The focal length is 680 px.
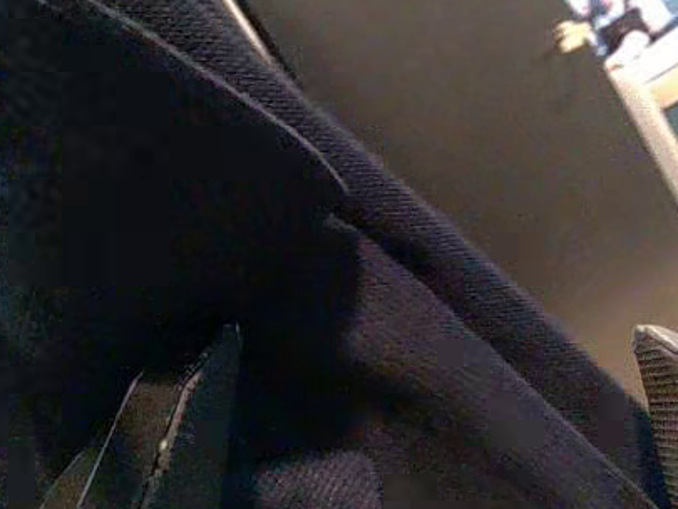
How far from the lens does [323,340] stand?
10.4cm

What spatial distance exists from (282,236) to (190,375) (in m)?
0.025

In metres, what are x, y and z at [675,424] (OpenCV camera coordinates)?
(0.047, 0.024, 0.092)

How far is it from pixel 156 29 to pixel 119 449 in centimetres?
4.9

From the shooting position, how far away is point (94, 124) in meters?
0.081

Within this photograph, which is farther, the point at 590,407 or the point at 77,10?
the point at 590,407

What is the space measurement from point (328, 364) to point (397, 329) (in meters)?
0.012

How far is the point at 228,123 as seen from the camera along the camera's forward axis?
0.283 feet

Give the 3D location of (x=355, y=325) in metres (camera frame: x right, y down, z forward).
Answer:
(0.003, 0.011, 0.103)

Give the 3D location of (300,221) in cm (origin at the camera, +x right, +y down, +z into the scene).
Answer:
(-0.6, -0.5, 10.0)

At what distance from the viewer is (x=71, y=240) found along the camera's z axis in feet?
0.288

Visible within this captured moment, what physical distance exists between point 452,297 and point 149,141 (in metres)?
0.052

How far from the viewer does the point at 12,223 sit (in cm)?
8.7

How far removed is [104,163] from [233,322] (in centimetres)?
3.2

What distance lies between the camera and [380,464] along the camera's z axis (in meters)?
0.106

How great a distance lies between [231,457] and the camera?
105mm

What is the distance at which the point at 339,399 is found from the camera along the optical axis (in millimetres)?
106

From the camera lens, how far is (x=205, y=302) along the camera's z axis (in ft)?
0.314

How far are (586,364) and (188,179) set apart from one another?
6.9cm
